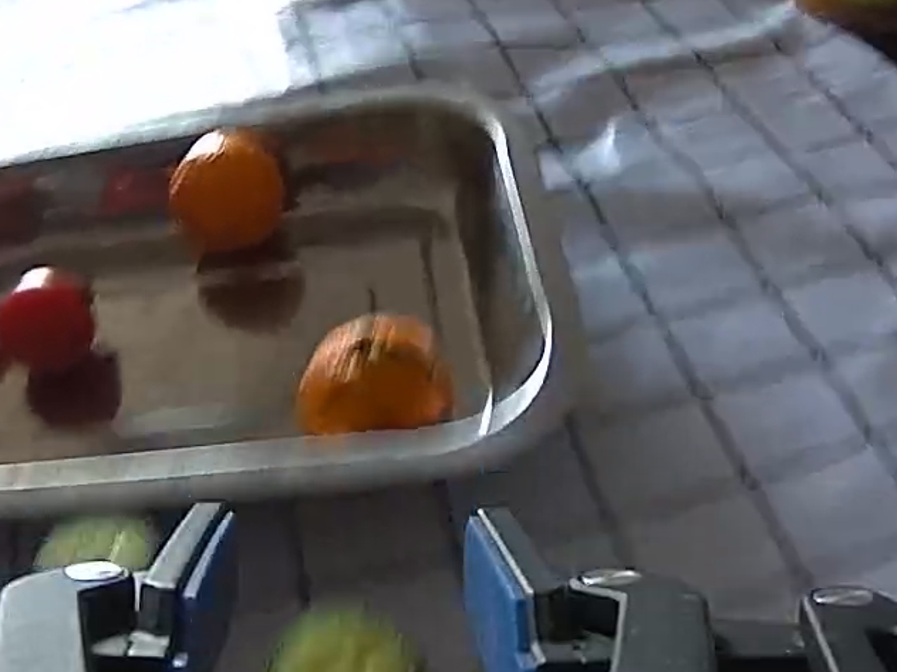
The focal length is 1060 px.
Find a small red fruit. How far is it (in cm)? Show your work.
Pixel: (46, 321)
Edge pixels: (37, 268), (51, 371)
Apparent size = sqrt((51 - 37)^2 + (371 - 268)^2) = 104 px
Real size ≈ 3.3 cm
Depth = focal length * real size / apparent size = 1060 * 3.3 / 104 = 33.6 cm
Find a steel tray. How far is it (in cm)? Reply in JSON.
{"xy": [417, 213], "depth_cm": 37.3}
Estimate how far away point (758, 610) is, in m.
0.235
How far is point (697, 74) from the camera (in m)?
0.424
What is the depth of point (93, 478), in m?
0.256
